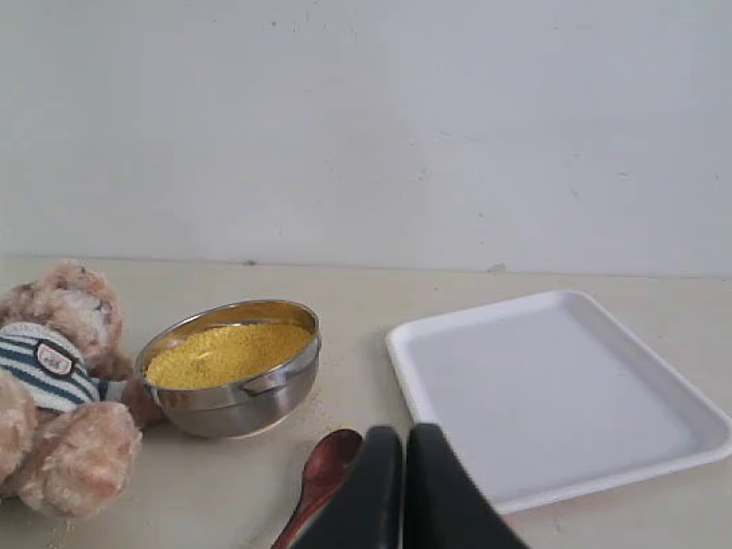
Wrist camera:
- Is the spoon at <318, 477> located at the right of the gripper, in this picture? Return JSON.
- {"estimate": false}
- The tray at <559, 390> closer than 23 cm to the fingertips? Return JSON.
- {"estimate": false}
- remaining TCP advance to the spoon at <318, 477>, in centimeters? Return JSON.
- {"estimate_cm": 27.7}
